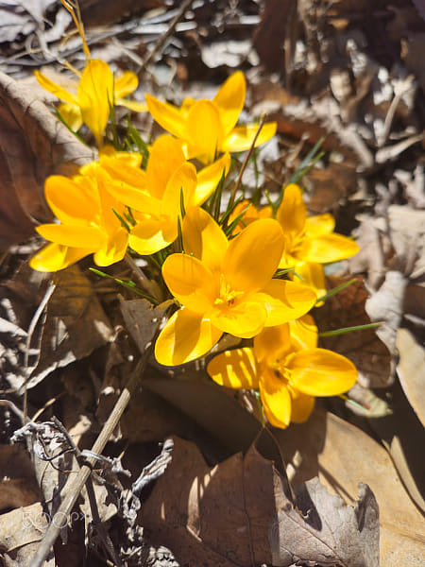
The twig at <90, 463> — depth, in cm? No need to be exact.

16 centimeters

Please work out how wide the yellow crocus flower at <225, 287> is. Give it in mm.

50 millimeters

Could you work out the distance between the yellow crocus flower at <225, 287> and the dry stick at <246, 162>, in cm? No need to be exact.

4 centimeters

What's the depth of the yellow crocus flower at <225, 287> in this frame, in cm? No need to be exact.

17 centimeters

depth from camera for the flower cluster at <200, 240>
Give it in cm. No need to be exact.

17 centimeters

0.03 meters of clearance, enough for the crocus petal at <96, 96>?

yes

